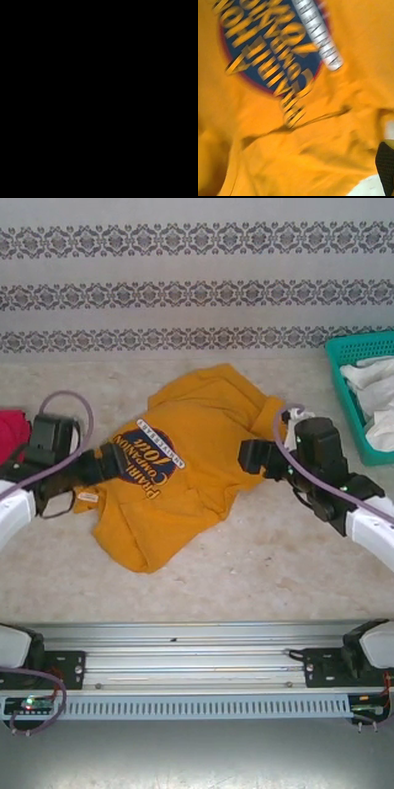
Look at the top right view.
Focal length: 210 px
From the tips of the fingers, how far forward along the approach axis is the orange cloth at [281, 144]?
~114 mm
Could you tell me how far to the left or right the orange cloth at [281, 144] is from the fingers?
right 9 mm
